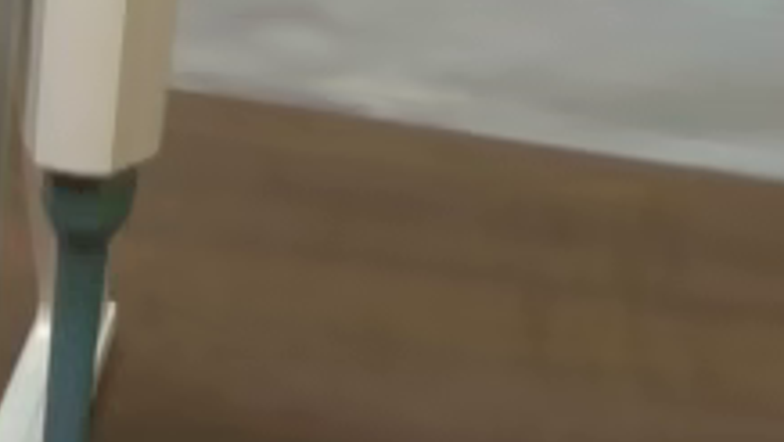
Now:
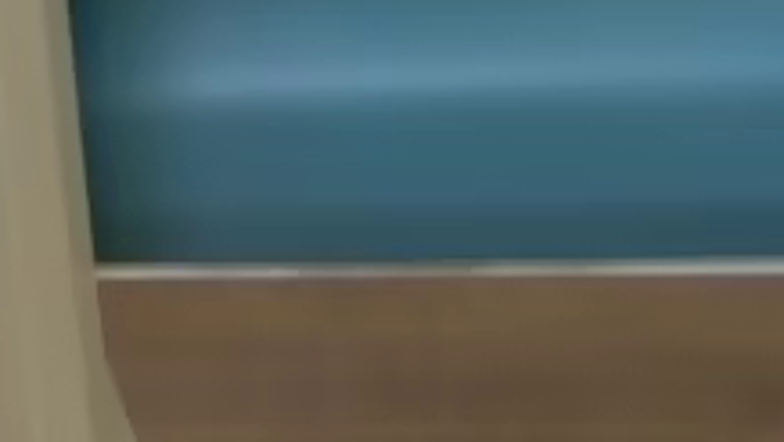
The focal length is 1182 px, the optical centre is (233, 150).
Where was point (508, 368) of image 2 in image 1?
[372, 182]
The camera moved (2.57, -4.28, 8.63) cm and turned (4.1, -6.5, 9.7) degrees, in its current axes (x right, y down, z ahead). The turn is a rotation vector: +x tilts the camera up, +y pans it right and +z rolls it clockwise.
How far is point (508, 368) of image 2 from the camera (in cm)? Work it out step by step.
Same point in image 1: (372, 182)
Lens distortion: small
Without the rotation = (372, 182) rotated by (-4.1, 6.5, -9.7) degrees = (521, 232)
Disparity in y = 232 - 368 = -136 px
Pixels from centre = 232 - 150 = 82 px
Depth = (focal length * move down - pixels from centre * move ahead) / disparity = (1182 * (-4.28) - 82 * 8.63) / (-136) = (-5058.96 - 707.66) / (-136) = -5766.62 / (-136) = 42.4 cm
